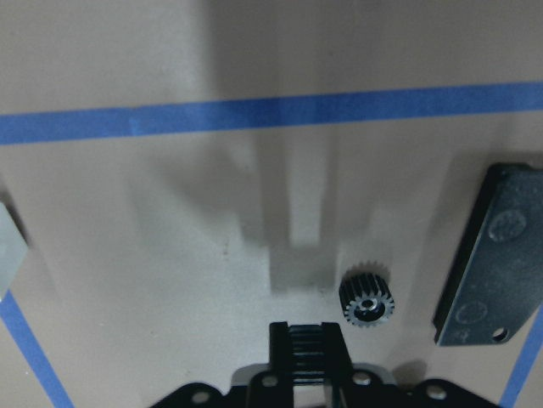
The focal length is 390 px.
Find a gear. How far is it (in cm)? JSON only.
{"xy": [366, 299], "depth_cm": 16.2}
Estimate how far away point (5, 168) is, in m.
0.13
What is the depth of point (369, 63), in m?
0.12
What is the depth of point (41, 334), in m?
0.18
